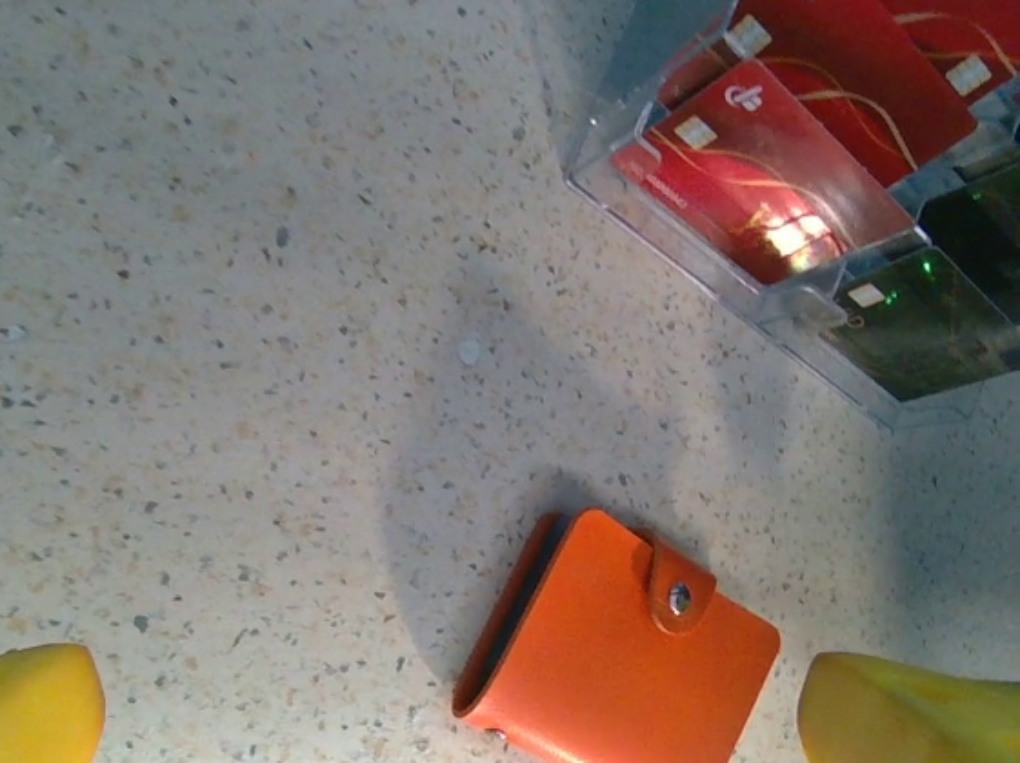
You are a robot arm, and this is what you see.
- width (the red card @ [739, 160]): 5 cm
- estimated depth of the wallet: 22 cm
